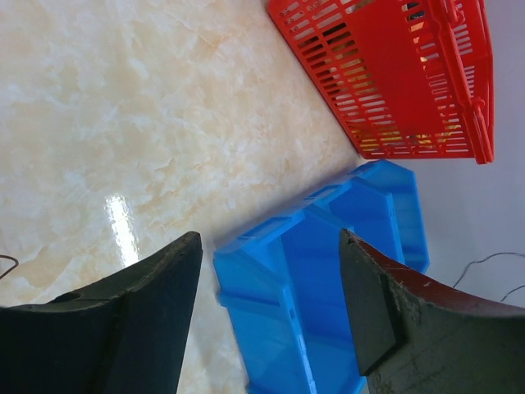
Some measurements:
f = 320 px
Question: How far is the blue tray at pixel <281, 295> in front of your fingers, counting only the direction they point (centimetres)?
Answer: 4.7 centimeters forward.

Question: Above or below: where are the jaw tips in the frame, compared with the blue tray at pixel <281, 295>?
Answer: The jaw tips appear above the blue tray at pixel <281, 295> in the frame.

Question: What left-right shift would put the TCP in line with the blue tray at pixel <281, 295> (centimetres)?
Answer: Looks like 1.3 centimeters right.

